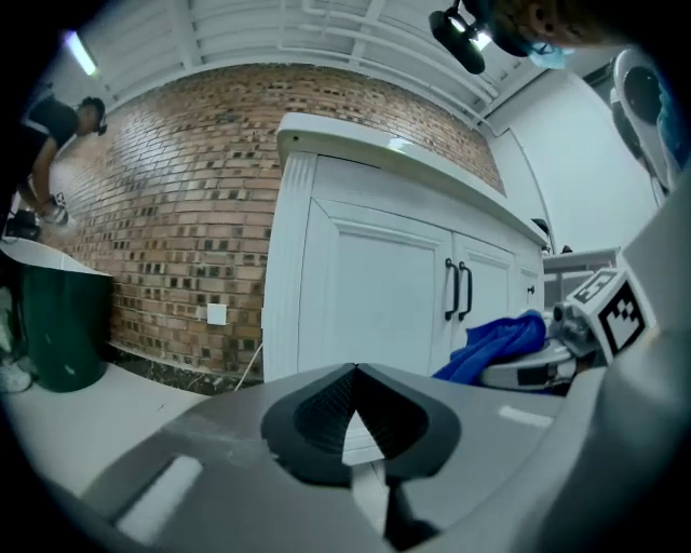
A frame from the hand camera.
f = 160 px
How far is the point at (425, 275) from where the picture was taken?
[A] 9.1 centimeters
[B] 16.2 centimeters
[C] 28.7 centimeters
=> [C] 28.7 centimeters
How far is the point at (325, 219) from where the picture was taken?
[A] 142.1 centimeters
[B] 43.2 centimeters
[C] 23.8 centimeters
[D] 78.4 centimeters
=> [C] 23.8 centimeters
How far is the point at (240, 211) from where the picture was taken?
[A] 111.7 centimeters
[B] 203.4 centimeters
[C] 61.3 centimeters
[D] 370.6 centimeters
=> [C] 61.3 centimeters
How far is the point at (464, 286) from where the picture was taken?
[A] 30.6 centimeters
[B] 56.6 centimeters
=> [A] 30.6 centimeters
